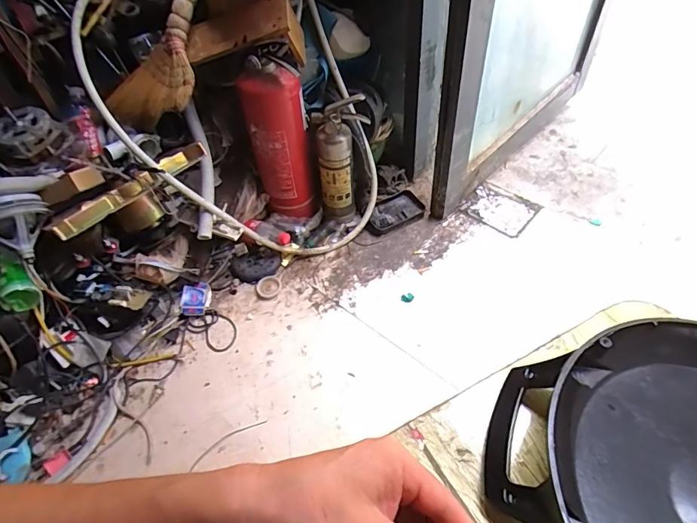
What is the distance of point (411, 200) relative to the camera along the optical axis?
129.9cm

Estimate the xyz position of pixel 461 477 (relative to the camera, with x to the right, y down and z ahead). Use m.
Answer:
(0.100, 0.191, 0.385)

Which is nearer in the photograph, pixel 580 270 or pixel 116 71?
pixel 116 71

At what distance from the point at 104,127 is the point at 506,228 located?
1069 mm

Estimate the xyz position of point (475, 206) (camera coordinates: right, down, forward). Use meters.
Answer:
(0.377, -0.164, 1.291)

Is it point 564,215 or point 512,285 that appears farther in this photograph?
point 564,215

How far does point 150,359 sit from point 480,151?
103.6cm

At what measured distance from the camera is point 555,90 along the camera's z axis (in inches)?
60.52

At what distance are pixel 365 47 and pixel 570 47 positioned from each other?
88.4cm

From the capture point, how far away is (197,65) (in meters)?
0.986

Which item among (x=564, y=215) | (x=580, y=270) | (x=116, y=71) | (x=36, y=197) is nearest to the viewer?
(x=36, y=197)

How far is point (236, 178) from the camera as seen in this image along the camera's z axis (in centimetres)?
115.0

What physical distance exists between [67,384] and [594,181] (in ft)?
5.141

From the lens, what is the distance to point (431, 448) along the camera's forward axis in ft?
1.319

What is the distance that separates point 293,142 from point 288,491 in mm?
967

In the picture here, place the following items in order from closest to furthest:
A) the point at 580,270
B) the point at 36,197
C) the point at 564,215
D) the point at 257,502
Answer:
the point at 257,502, the point at 36,197, the point at 580,270, the point at 564,215

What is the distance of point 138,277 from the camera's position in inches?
40.06

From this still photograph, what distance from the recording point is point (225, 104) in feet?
3.466

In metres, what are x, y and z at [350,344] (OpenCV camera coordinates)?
(0.005, 0.190, 1.003)

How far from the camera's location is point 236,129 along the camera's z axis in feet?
3.624

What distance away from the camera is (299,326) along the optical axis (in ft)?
3.443

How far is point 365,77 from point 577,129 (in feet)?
2.953

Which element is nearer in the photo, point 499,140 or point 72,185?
point 72,185
